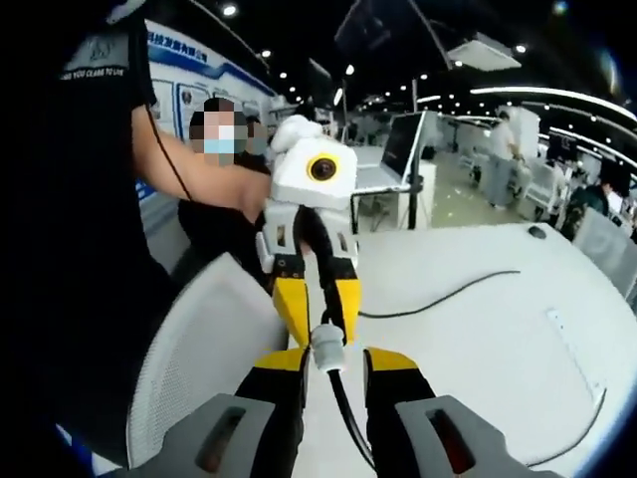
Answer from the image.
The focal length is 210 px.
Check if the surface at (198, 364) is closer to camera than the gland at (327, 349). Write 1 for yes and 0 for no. 0
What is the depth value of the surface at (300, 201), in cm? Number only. 18.4
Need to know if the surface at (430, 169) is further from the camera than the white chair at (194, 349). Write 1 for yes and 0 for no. 1
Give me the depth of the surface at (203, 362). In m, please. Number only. 0.227
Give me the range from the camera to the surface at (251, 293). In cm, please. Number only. 37.5
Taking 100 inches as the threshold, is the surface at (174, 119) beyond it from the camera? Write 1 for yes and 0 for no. 0
